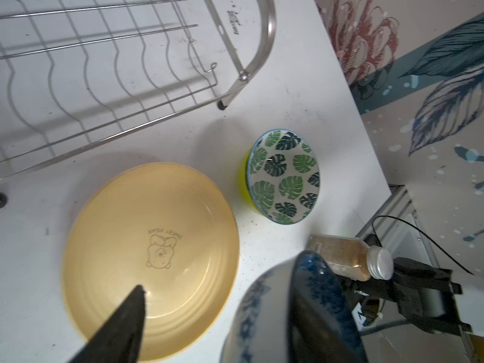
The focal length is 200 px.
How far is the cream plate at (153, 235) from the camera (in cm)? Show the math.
True span ≈ 19.8 cm
Edges: (72, 227), (230, 289)
Span in the image = √((230 − 72)² + (289 − 227)²) = 170 px
Distance = focal length × true span / span in the image = 200 × 19.8 / 170 = 23.3 cm
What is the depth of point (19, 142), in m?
0.23
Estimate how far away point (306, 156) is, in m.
0.31
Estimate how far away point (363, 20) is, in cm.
51.1
